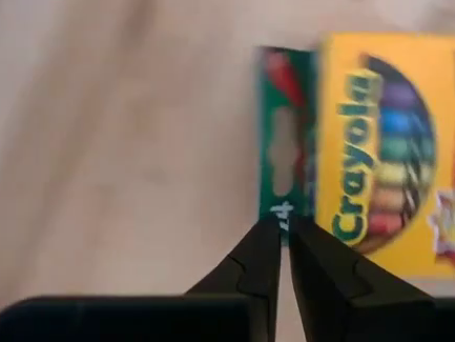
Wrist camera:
- hmm, the yellow-green crayon box near [451, 158]... left of my hand or right? Reply in plain English.
- To line up with the yellow-green crayon box near [451, 158], the gripper must shift right.
- Ignoring left-right and up-down, how far ahead of the fingers along the gripper's axis is the yellow-green crayon box near [451, 158]? Reply in plain English.
- Projected onto the approach axis, the distance from the fingertips to the yellow-green crayon box near [451, 158] comes to 1.1 cm.
